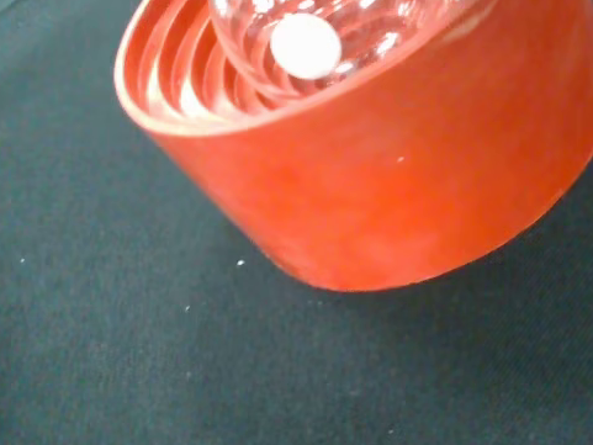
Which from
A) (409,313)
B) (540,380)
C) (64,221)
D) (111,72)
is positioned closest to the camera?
(540,380)

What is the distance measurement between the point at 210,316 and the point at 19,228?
0.312 feet

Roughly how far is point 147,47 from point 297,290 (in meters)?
0.064

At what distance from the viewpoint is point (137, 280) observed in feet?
0.639

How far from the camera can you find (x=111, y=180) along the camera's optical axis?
23.1 cm

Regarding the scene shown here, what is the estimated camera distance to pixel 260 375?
15.6cm

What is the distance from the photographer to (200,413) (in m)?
0.157

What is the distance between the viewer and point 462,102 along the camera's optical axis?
12.2 cm

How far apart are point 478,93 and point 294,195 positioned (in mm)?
37

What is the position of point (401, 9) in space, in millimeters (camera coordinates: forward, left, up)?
(143, -20, 41)

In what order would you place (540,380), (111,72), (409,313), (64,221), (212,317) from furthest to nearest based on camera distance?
1. (111,72)
2. (64,221)
3. (212,317)
4. (409,313)
5. (540,380)

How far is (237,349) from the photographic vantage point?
163 mm

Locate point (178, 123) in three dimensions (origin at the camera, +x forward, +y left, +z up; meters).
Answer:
(0.144, 0.023, 0.019)

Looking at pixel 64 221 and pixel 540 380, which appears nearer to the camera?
pixel 540 380

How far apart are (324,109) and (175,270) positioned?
8.6cm

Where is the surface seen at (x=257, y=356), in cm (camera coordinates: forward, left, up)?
(15.9, 0.8, -2.8)

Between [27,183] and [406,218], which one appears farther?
[27,183]

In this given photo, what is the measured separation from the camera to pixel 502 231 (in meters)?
0.142

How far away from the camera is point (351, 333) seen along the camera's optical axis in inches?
5.92

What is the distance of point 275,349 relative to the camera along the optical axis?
0.158m

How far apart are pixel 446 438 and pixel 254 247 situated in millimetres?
71

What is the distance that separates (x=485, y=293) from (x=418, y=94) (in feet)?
0.143

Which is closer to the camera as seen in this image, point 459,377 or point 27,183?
point 459,377
